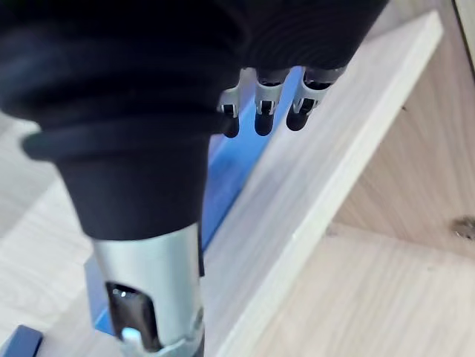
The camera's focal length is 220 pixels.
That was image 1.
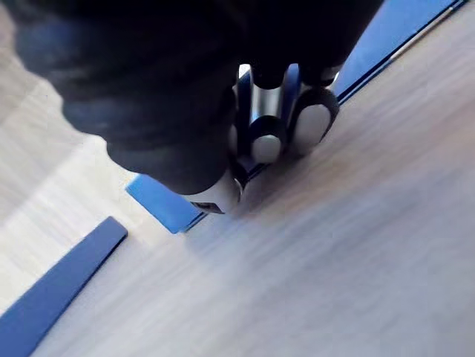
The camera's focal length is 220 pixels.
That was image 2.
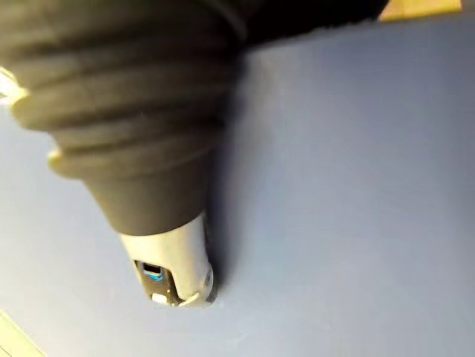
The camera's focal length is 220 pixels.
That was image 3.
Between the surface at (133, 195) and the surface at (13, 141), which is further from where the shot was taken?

surface at (13, 141)

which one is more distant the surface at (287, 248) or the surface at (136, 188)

surface at (287, 248)

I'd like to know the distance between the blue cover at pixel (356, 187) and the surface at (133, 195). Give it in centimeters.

7.0

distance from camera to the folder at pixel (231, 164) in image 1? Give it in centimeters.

24.1

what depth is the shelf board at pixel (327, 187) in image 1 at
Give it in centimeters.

14.8

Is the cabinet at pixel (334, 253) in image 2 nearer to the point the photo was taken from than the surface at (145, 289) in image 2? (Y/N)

Y

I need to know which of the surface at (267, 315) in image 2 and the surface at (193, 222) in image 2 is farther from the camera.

surface at (193, 222) in image 2

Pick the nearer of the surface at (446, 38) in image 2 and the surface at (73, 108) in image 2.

surface at (73, 108) in image 2

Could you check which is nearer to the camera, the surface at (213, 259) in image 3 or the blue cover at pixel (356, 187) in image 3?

blue cover at pixel (356, 187) in image 3

